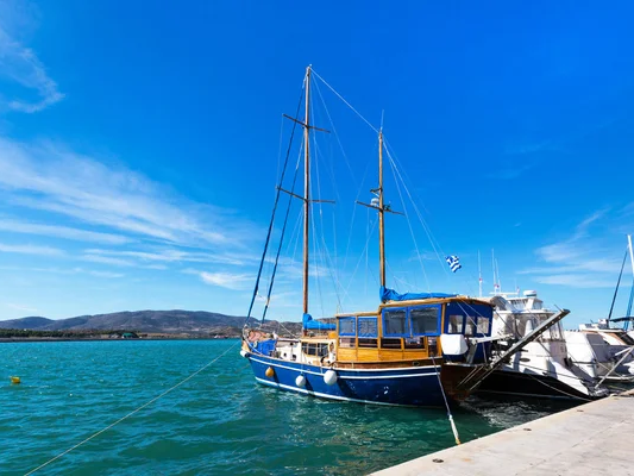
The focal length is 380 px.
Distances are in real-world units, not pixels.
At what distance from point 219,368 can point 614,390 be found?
1453 inches

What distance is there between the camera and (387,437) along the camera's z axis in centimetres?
1308

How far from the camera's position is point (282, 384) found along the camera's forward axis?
896 inches

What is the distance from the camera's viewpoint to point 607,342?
98.6ft

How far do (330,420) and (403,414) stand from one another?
3.14m

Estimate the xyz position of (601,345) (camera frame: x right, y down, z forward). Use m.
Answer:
(20.40, 7.80, 27.52)

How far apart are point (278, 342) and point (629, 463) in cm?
2041

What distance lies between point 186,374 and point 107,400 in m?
15.7

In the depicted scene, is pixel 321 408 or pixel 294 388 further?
pixel 294 388

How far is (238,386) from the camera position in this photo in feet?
89.4

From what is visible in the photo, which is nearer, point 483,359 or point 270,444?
point 270,444

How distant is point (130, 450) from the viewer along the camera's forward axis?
12119mm

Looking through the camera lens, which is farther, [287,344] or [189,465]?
[287,344]

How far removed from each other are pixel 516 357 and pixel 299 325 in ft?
48.9

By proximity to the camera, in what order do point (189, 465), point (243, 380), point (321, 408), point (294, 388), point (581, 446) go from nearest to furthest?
point (581, 446) → point (189, 465) → point (321, 408) → point (294, 388) → point (243, 380)

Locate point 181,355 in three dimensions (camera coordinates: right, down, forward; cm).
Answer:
(-2600, 2259, 7133)

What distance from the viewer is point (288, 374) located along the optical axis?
21790mm

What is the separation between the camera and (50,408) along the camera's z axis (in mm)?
18456

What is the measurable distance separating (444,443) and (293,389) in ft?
37.6

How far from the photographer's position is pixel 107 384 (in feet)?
89.5

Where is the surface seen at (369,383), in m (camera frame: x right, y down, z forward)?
(2.40, 6.77, 17.42)

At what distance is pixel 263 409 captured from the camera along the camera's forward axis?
18296 mm

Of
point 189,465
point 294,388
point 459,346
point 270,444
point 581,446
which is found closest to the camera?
point 581,446
